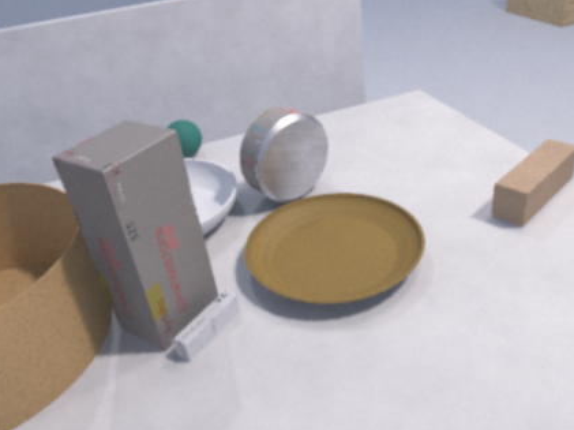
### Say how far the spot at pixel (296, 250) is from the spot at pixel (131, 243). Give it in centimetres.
15 cm.

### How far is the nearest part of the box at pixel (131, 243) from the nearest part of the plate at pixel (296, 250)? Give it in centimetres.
3 cm.

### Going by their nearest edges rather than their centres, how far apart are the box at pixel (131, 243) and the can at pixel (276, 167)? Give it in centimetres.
11 cm.

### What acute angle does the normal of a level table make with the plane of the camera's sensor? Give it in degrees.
33°.

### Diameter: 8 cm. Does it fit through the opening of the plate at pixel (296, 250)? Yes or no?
Yes.

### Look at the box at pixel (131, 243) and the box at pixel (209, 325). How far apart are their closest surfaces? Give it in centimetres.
1 cm.

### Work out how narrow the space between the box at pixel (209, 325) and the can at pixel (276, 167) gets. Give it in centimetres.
12 cm.

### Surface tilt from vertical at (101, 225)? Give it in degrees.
0°.

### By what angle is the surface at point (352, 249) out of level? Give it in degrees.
0°.

